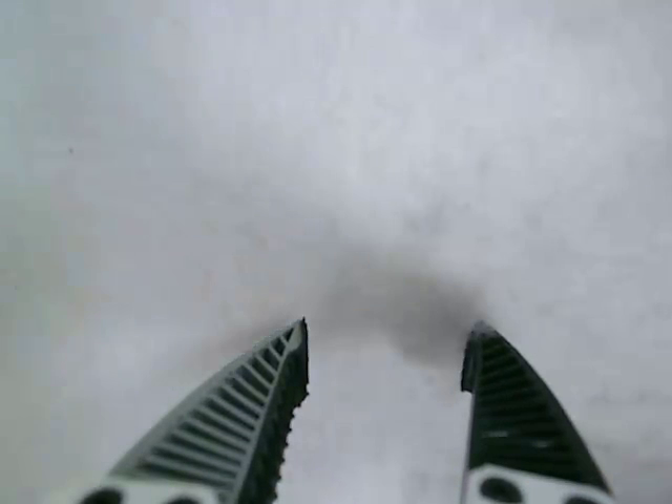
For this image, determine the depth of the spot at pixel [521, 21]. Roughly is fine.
About 11 centimeters

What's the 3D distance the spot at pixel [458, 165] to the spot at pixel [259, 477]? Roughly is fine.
About 8 centimeters

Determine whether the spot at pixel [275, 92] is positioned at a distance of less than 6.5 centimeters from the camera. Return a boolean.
False

